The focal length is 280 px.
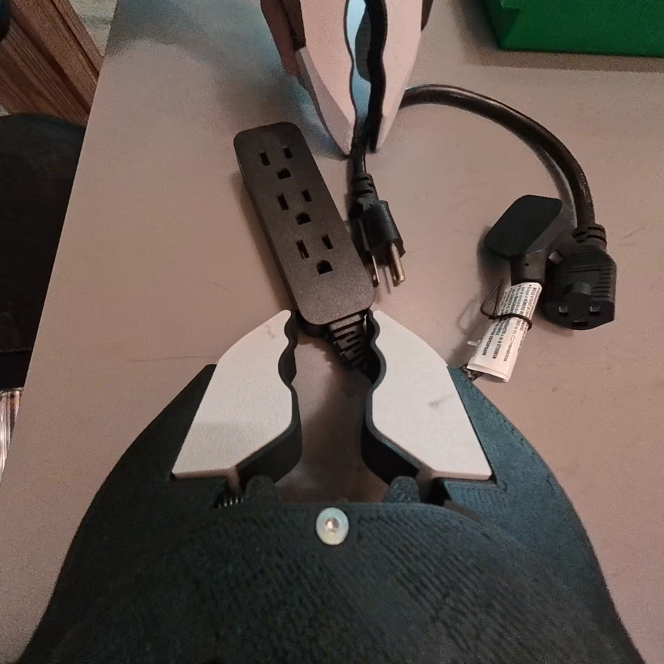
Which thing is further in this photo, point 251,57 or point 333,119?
point 251,57

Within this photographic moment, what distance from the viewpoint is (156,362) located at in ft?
0.456

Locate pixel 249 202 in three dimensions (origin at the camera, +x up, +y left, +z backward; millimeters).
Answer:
(78, 50, -168)

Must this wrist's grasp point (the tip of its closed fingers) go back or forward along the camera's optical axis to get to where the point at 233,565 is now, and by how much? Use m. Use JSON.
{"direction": "back", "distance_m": 0.099}

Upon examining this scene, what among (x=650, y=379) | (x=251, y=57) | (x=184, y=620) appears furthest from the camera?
(x=251, y=57)

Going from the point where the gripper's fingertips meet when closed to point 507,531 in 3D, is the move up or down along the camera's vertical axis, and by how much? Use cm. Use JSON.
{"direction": "down", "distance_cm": 4.6}

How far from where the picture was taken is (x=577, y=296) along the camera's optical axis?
14.1 cm

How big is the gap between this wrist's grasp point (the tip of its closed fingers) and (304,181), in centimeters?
7.3

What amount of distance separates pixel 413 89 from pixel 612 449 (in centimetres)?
25.5

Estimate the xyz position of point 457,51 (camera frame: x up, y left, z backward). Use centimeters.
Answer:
(22.3, -10.0, -22.1)

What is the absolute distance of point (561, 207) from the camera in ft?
0.451

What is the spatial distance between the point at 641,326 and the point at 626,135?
0.158 metres

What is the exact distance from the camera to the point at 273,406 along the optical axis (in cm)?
7.8

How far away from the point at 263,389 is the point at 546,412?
0.155 meters

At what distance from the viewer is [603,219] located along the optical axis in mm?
190

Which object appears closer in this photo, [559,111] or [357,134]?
[357,134]

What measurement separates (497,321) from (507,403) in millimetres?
47

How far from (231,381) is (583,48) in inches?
14.69

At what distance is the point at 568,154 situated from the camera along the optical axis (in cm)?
18.8

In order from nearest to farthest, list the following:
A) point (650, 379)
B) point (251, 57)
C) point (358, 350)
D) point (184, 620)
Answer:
point (184, 620) → point (358, 350) → point (650, 379) → point (251, 57)

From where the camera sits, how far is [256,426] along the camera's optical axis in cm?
7.2

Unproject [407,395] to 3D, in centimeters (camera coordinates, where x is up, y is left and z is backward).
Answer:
(-1.9, -2.2, -8.2)

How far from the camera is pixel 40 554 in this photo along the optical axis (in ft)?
0.377

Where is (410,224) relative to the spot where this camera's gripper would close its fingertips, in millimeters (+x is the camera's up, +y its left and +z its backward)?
(60, -49, -31)

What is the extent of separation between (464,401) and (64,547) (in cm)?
16.9

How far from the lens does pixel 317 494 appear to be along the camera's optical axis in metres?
0.131

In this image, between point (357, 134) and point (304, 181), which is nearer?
point (304, 181)
